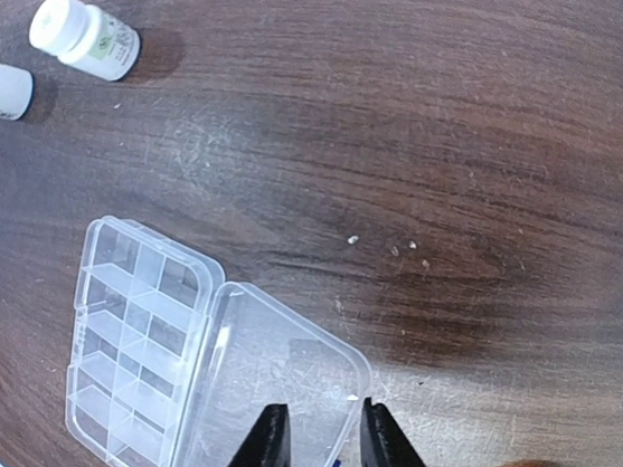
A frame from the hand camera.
(1) Guess how far point (x=479, y=417) is from the lens. Answer in millimeters. Roughly is fine. Just the number.
Solution: 127
(2) camera to point (x=251, y=419) distance pls
Answer in millimeters. Roughly is fine. Just the number.
Solution: 151
(3) how far point (x=361, y=82) from point (x=359, y=363)
Answer in millimeters. Roughly is fine. Just the number.
Solution: 106
(4) Compute the depth of point (x=75, y=190) in camera coordinates. Answer in millimeters. Roughly is fine. Just the number.
Solution: 173
(5) How far into the scene is point (x=359, y=363), counting from the camera in millimeters? Roughly is fine. Just the number.
Solution: 138
